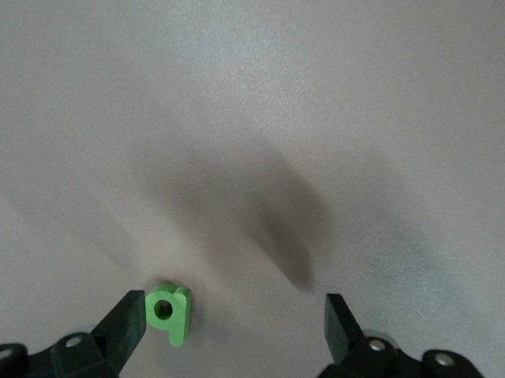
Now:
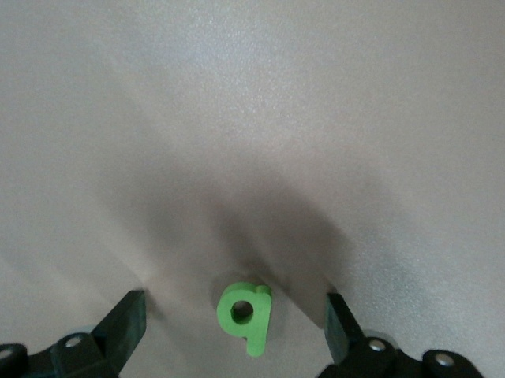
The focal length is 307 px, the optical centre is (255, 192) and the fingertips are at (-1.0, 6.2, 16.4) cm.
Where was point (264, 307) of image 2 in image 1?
[181, 305]
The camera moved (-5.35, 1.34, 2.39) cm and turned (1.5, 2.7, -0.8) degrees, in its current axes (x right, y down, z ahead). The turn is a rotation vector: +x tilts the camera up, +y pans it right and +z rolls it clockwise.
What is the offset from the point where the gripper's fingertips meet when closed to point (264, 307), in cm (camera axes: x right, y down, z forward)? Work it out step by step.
In image 1: (181, 305)
Lens distortion: small
Without the rotation = (181, 305) rotated by (-1.5, -2.7, 0.8) degrees = (163, 315)
Disparity in x = 163 - 264 = -101 px
Pixels from centre = 163 - 255 = -92 px
Depth = (focal length × move right - pixels from centre × move ahead) / disparity = (307 × (-5.35) - (-92) × 2.39) / (-101) = (-1642.45 - (-219.88)) / (-101) = -1422.57 / (-101) = 14.1 cm
Right of the camera = (x - centre x) × depth / focal length = (264 - 255) × 14.1 / 307 = 0.4 cm
Down from the camera = (y - centre y) × depth / focal length = (307 - 192) × 14.1 / 307 = 5.3 cm
From the fingertips = (right, down, depth) - fingertips = (0.4, 5.3, 14.1) - (-1.0, 6.2, 16.4) = (1.4, -0.9, -2.3) cm
If I closed now, would that point be between the fingertips? maybe
